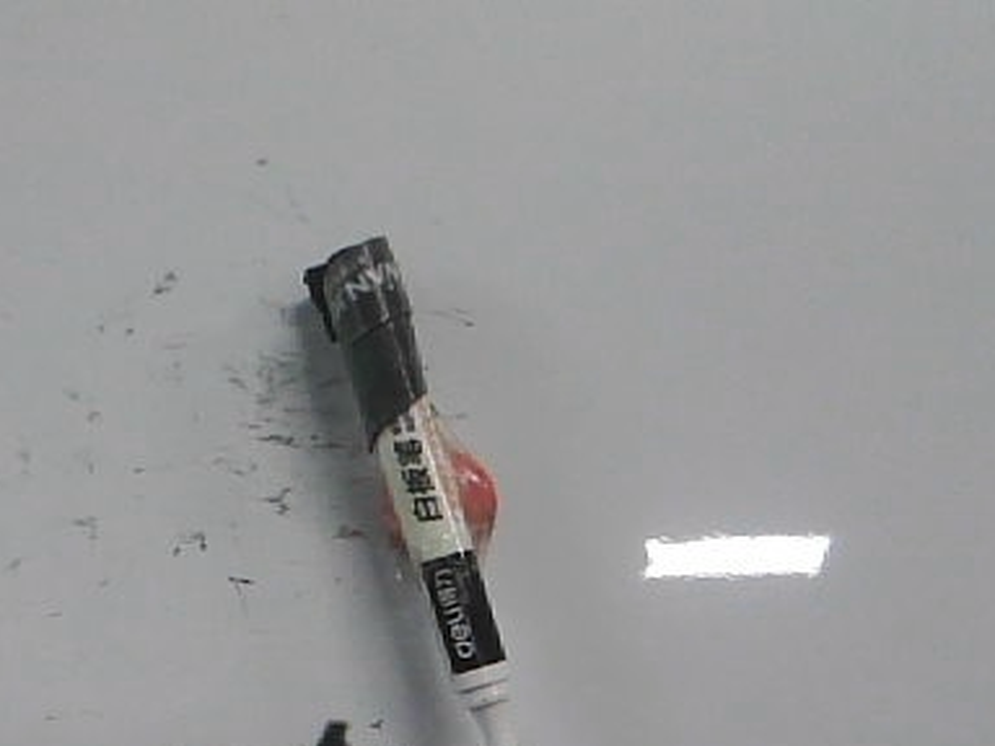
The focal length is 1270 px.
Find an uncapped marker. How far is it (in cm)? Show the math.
Location: (428, 516)
Edge pixels: (342, 249), (509, 712)
Apparent size = √((509 - 342)² + (712 - 249)²) = 492 px
Physical size ≈ 12.0 cm
Distance from the camera = focal length · physical size / apparent size = 1270 · 12.0 / 492 = 31.0 cm
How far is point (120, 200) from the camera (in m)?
0.339
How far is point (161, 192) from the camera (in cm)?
33.9
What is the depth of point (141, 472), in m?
0.333
